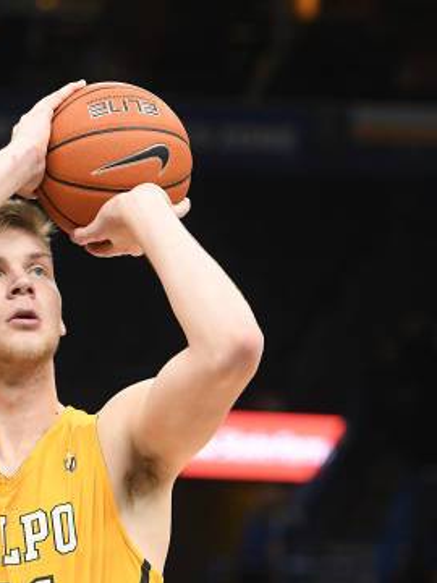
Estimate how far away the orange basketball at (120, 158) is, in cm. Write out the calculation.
Edges: (45, 157), (192, 157)
Physical span ≈ 28.9 cm
Span in the image = 192 - 45 = 147 px
Focal length ≈ 3160 px
Distance from the camera = focal length · physical span / span in the image = 3160 · 28.9 / 147 = 621.3 cm
